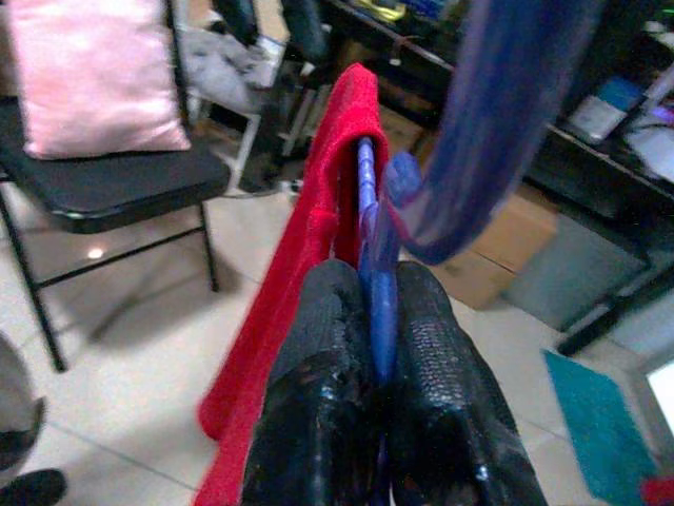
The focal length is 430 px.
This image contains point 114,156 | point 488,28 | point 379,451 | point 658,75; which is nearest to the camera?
point 488,28

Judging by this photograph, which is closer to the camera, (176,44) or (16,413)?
(16,413)

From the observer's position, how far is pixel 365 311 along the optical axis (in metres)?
0.073

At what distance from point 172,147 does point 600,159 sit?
108.9cm

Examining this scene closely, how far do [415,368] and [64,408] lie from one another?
0.974 meters

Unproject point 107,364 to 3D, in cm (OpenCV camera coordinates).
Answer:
(-49.4, 25.0, 89.4)

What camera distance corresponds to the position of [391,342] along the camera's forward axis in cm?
6.7

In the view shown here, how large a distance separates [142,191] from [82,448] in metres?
0.493

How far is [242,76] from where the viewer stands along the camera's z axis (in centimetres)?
131.3

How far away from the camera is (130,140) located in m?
0.828

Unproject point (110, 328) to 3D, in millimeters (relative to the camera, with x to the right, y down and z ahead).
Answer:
(-519, 184, 950)

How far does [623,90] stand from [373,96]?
1.312m

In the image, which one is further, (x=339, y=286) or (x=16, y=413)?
(x=16, y=413)

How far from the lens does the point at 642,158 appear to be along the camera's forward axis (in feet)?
4.021

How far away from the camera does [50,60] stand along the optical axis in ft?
2.323

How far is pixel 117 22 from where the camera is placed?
744mm

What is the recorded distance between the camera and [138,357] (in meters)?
0.925

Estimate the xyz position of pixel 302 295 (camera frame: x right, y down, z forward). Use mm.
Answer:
(-7, 9, 75)

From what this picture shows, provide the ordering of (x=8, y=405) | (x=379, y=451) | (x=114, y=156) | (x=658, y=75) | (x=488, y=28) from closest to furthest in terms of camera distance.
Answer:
(x=488, y=28)
(x=379, y=451)
(x=8, y=405)
(x=114, y=156)
(x=658, y=75)

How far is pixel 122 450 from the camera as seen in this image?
802 mm

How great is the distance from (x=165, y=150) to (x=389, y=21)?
0.688 metres

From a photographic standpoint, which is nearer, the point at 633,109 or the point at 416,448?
the point at 416,448
